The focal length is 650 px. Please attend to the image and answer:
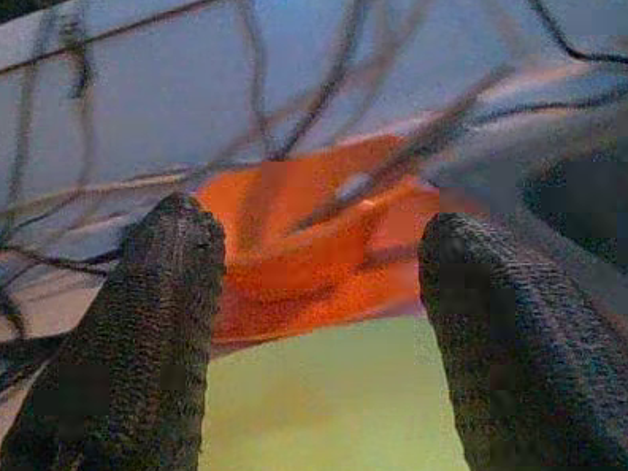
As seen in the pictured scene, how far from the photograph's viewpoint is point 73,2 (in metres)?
0.513

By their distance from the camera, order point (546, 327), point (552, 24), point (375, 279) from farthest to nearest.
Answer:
point (552, 24) → point (375, 279) → point (546, 327)

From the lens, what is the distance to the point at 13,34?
0.516 metres

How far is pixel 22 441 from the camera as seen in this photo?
0.199ft

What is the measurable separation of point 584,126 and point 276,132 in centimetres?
26.6

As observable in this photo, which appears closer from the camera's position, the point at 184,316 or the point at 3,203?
the point at 184,316

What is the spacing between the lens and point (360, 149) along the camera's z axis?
0.478 meters

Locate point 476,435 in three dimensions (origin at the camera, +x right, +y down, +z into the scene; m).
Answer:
(0.020, 0.025, 0.083)

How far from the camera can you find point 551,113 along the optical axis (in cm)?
59.7

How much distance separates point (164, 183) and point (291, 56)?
163 millimetres

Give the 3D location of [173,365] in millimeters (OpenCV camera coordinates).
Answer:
(-15, 14, 70)

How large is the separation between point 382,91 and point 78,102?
27.8cm

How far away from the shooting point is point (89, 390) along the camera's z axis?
0.062 meters

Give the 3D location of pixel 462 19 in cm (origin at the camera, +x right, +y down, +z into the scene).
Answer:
(13.3, -19.4, 57.1)

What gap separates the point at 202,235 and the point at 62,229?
54.0 cm

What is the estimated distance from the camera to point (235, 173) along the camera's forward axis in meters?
0.502

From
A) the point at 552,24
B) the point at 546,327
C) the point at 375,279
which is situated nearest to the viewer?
the point at 546,327

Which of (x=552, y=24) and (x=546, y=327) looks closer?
(x=546, y=327)

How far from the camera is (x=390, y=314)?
361 millimetres

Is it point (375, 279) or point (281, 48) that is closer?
point (375, 279)

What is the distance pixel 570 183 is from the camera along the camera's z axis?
525 millimetres

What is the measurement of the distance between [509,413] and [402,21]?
0.535m

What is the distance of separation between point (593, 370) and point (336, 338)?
27.0cm
